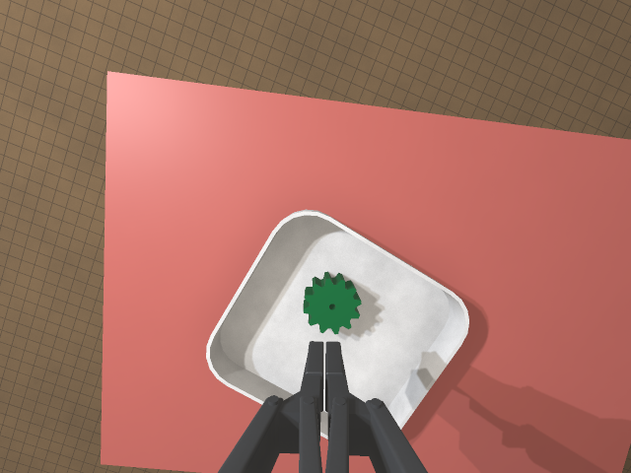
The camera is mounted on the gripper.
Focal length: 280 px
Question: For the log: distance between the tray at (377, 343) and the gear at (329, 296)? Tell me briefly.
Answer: About 0.077 metres.

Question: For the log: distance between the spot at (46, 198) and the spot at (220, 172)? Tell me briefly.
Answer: About 0.159 metres.

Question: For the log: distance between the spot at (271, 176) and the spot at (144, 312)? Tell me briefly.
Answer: About 0.177 metres.

